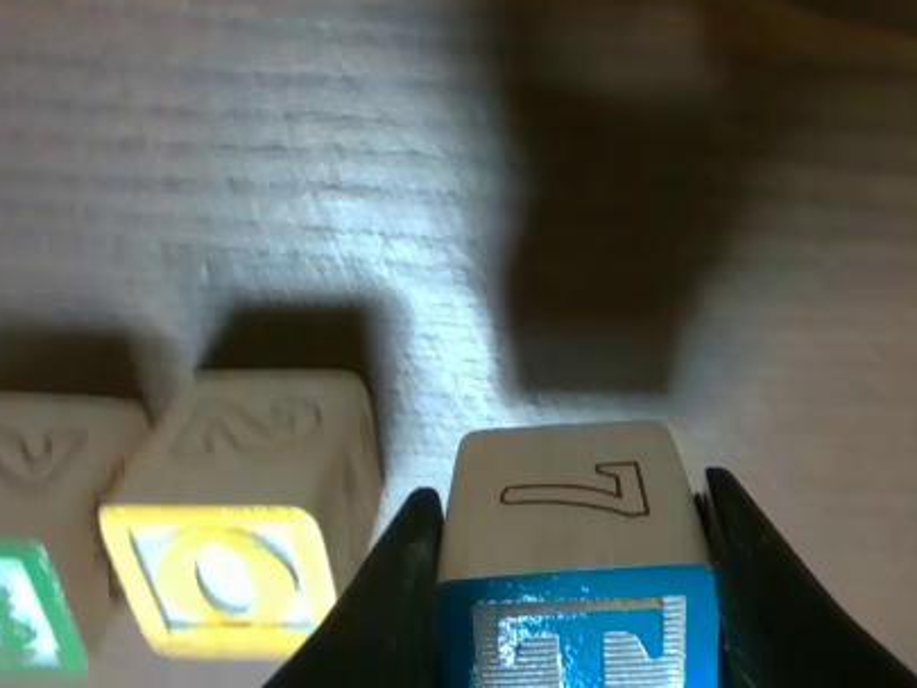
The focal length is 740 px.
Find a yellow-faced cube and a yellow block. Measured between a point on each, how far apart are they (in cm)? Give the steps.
Yellow-faced cube: at (238, 510), depth ≈ 9.9 cm
Yellow block: at (225, 573), depth ≈ 10.4 cm
Difference across the image ≈ 1.1 cm
Depth difference = 10.4 − 9.9 = 0.5 cm
Total distance = √(difference across the image² + depth difference²) = √(1.1² + 0.5²) = 1.2 cm
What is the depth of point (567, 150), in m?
0.104
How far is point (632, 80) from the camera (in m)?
0.099
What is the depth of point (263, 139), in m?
0.103
